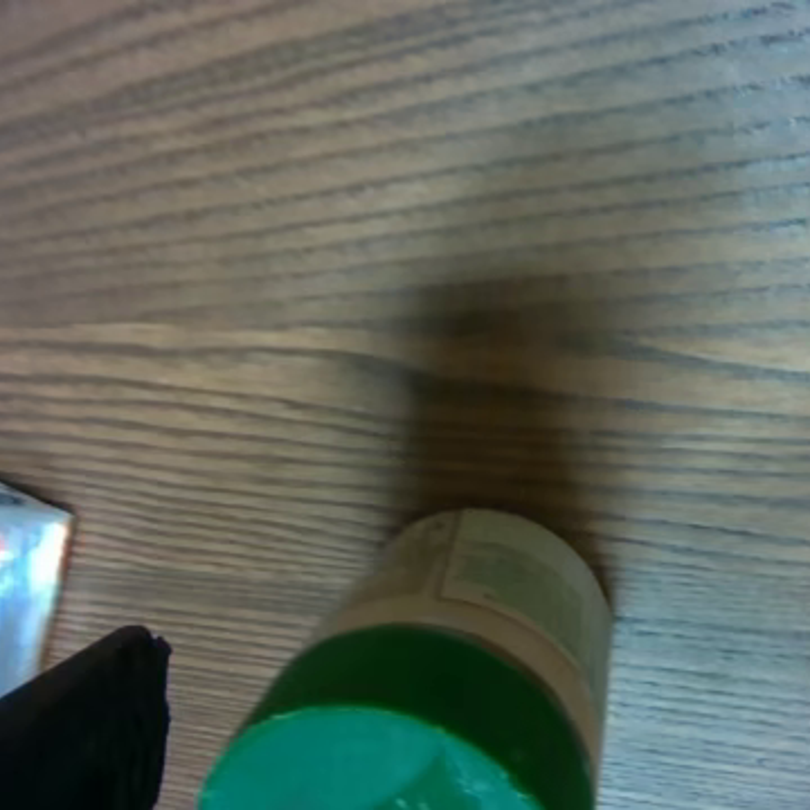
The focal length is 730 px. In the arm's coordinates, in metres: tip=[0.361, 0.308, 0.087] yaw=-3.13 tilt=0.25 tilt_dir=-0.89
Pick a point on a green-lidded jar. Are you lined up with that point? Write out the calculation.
Green-lidded jar: at (430, 712)
Where the gripper would land: (572, 457)
Gap right in the picture ~ -0.013 m
Gap up in the picture ~ -0.015 m
Picture right, in the arm's axes = (cos(yaw), sin(yaw)) = (cos(-3.13), sin(-3.13)) = (-1.000, -0.012)
Picture up, in the arm's axes = (-sin(yaw), cos(yaw)) = (0.012, -1.000)
Move = gap right * picture right + gap up * picture up = -0.013 * (-1.000, -0.012) + (-0.015) * (0.012, -1.000) = (0.013, 0.015) m
New position = tip + move = (0.361, 0.308) + (0.013, 0.015) = (0.374, 0.323) m
Length of the move = sqrt(0.013**2 + 0.015**2) = 0.01985 m
Lined up (within 0.02 m)? 0.01985 < 0.02, so yes
